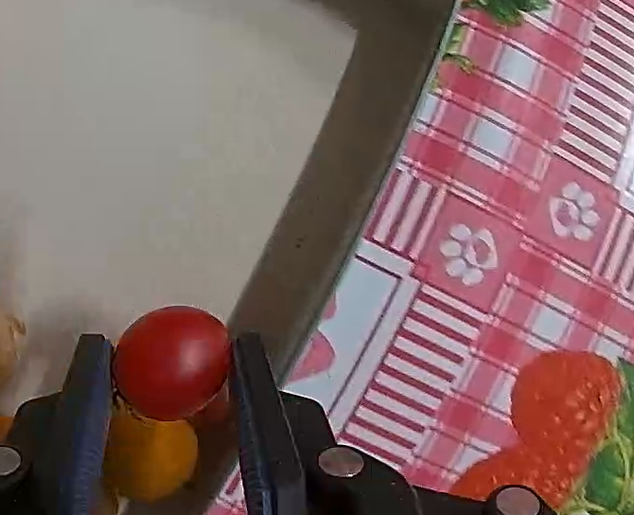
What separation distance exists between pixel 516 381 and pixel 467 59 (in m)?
0.104

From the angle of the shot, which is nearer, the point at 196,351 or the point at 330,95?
the point at 196,351

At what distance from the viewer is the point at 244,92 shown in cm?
17.7

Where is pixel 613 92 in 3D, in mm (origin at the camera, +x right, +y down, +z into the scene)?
(106, -52, 178)

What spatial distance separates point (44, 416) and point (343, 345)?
11.1cm

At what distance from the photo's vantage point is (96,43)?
0.576 feet

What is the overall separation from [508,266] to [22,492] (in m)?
0.154

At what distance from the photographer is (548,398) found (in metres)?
0.184

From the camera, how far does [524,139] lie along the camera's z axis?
0.179 m

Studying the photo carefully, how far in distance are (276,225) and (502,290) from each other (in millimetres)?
76

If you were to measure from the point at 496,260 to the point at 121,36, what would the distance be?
0.142 meters

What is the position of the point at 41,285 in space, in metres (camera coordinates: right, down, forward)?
(-0.091, 0.011, 0.180)

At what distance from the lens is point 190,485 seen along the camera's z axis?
16.8cm

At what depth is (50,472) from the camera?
2.78 inches

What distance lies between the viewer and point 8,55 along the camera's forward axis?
0.175 meters

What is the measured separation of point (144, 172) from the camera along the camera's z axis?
0.584ft

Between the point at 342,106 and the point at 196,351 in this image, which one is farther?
the point at 342,106

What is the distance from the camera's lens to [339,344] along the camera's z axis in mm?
183

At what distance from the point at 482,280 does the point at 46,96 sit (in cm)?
15.6

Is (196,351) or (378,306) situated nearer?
(196,351)

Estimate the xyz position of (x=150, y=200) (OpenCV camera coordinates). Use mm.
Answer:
(-52, -18, 178)
